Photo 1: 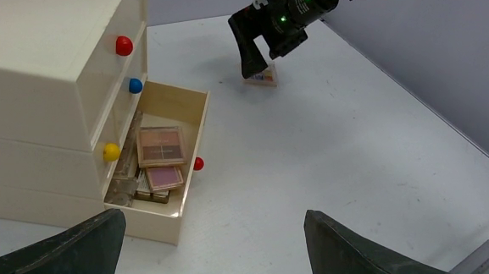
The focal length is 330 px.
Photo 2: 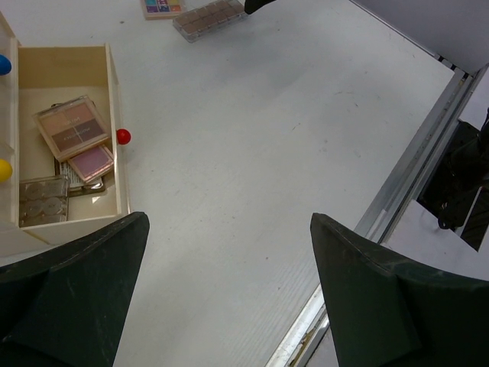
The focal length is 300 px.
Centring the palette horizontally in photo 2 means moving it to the right.
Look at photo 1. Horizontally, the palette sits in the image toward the left.
